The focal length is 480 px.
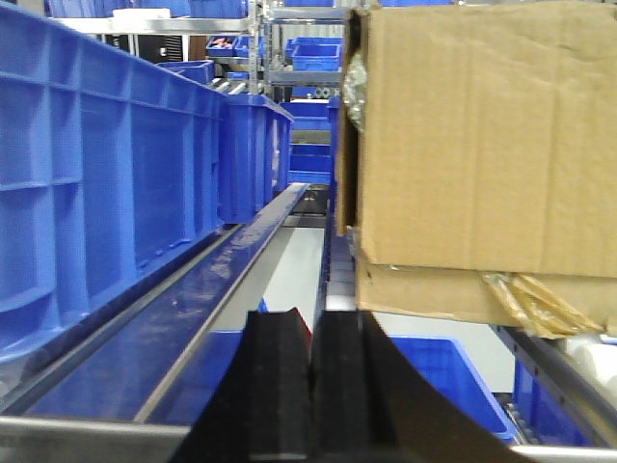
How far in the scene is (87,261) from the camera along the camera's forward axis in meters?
0.28

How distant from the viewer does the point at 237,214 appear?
60.1 cm

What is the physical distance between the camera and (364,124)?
286mm

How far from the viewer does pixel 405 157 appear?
284 millimetres

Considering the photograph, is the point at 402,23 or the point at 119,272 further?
the point at 119,272

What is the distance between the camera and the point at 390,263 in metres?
0.29

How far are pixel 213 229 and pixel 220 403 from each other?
0.47 meters

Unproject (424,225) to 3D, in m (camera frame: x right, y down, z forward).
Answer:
(0.069, 0.005, 0.286)

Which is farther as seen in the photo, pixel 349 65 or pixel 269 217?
pixel 269 217

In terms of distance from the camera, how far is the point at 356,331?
102mm

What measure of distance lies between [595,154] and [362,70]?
139mm

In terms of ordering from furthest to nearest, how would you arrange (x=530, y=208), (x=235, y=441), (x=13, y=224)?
(x=530, y=208) > (x=13, y=224) > (x=235, y=441)

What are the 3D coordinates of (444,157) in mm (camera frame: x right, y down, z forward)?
(79, -34, 280)

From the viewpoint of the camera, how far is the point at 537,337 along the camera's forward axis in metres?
0.29

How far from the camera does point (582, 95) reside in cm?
26.6

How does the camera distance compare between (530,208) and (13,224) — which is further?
(530,208)

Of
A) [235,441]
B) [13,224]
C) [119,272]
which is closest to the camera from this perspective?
[235,441]

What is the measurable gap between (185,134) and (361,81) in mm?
206

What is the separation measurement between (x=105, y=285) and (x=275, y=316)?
231 mm

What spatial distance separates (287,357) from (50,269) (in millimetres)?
198

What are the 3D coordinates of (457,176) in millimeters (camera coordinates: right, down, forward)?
(87, -24, 280)

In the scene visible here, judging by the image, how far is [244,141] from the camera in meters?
0.58
